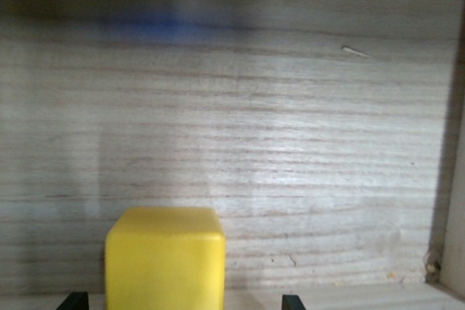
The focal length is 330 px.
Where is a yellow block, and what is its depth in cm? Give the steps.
Location: (165, 251)
Edge pixels: (105, 274), (224, 274)
Size in pixels = 224 - 105 = 119 px
True size ≈ 4.7 cm
Distance from the camera = focal length * true size / size in pixels = 330 * 4.7 / 119 = 13.0 cm
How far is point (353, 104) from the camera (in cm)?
18.1
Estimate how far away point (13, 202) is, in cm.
16.9
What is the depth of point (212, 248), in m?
0.131
